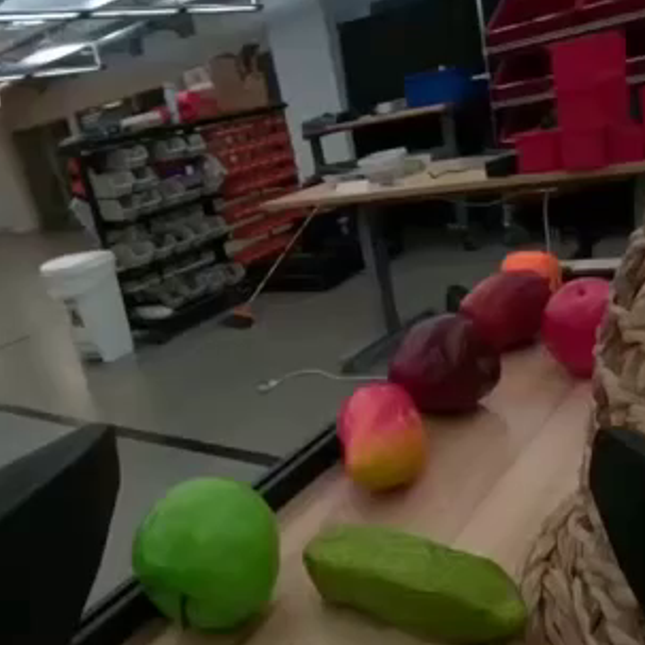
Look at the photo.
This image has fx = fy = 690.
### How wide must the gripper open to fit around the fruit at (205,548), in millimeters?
77

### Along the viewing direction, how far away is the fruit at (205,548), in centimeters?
36.0

